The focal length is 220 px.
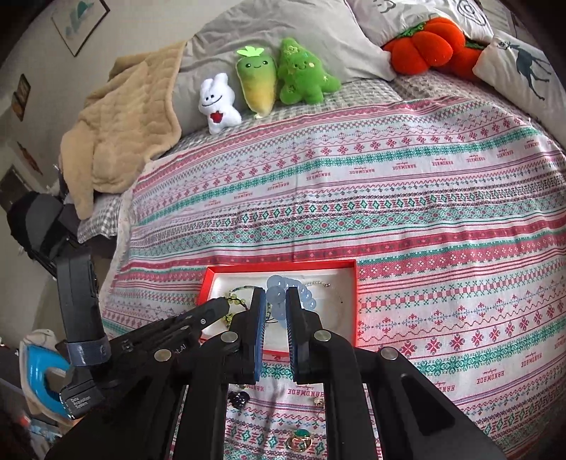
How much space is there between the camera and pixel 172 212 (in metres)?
0.48

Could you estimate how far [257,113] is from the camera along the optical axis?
1.786 feet

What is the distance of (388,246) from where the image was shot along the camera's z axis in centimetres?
24.1

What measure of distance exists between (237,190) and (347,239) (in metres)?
0.24

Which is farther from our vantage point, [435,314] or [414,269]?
[414,269]

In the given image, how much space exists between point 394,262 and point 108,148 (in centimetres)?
110.0

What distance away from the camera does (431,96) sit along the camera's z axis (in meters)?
0.34

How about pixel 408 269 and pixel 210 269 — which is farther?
pixel 210 269

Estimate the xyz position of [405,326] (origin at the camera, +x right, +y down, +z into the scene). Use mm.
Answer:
(137, 93, 188)

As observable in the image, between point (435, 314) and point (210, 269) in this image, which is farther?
point (210, 269)

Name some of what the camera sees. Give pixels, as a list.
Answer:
- blue bead bracelet (301, 288)
- green-stoned ring (300, 438)
- orange plush (424, 45)

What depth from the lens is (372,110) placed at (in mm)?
339

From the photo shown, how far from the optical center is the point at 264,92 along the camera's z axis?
50.0cm

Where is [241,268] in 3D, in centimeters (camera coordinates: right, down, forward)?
(-4.2, 3.5, 25.3)

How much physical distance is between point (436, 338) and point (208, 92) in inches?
29.36

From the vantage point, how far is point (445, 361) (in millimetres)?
141

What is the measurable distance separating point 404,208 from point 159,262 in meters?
0.45

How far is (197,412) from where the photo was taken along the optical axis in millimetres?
42
